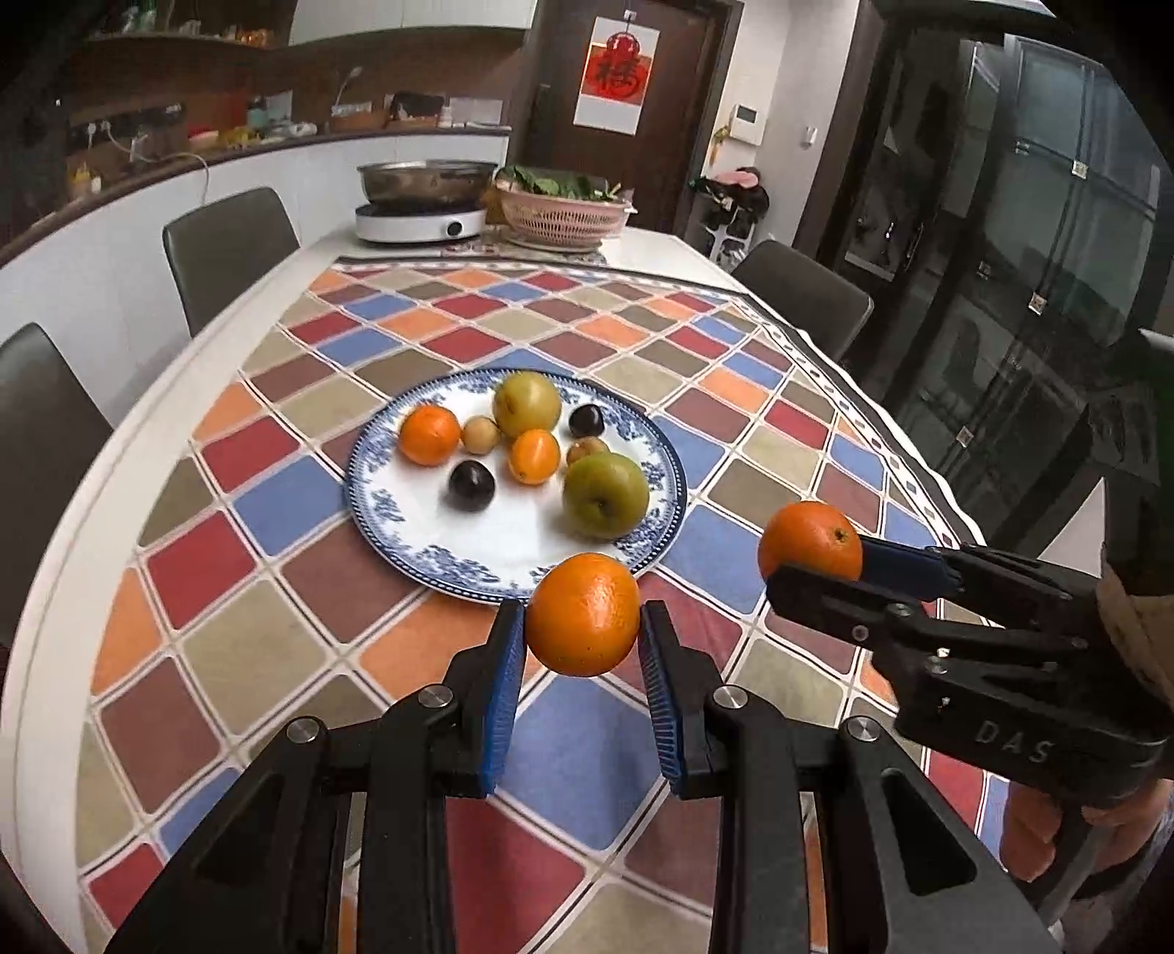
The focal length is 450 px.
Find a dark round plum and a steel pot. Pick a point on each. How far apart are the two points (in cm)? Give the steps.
Dark round plum: pixel (470, 481), depth ≈ 25.0 cm
Steel pot: pixel (430, 187), depth ≈ 57.8 cm
Offset across the image ≈ 53.1 cm
Depth offset = 57.8 − 25.0 = 32.8 cm
Total distance = √(offset across the image² + depth offset²) = √(53.1² + 32.8²) = 62.4 cm
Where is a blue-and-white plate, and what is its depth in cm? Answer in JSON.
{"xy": [495, 555], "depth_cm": 23.9}
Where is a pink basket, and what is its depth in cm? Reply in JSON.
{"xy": [569, 223], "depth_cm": 65.2}
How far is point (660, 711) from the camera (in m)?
0.089
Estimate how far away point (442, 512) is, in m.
0.256
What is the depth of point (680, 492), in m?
0.288
